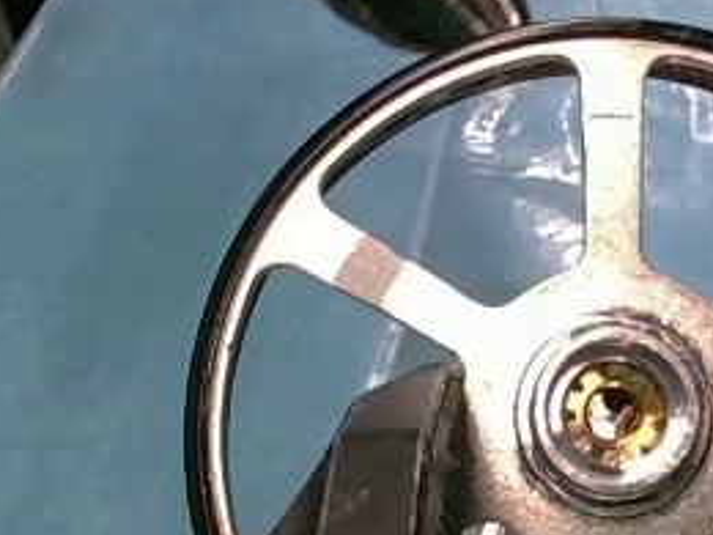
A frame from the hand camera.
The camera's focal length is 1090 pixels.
Next, the distance between point (711, 533) and the spoked rotor at (607, 421). Answer in cm. Number only.
Answer:
1.4
closest to cam between point (470, 179) and the spoked rotor at (607, 421)?
Answer:
spoked rotor at (607, 421)
Give me the depth of point (665, 445). Answer in cm. Number only.
Answer:
9.1
Who's closer to the camera, point (261, 119) or point (711, 533)?
Answer:
point (711, 533)
Find the distance between point (374, 511) and the camera. Answer in cm. Number only.
Answer:
7.3
For this image, is point (599, 500) less than 20 centimetres away from the camera? (Y/N)
Answer:
Y
